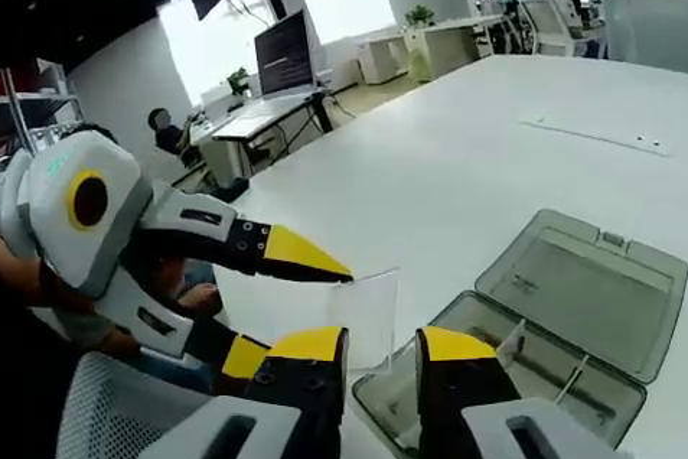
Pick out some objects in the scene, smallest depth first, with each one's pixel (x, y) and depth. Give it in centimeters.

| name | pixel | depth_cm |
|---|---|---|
| white desk | [302, 103] | 76.7 |
| black computer monitor | [283, 51] | 83.3 |
| green potted plant | [238, 81] | 250.9 |
| green potted plant | [419, 16] | 390.6 |
| white desk | [382, 58] | 438.8 |

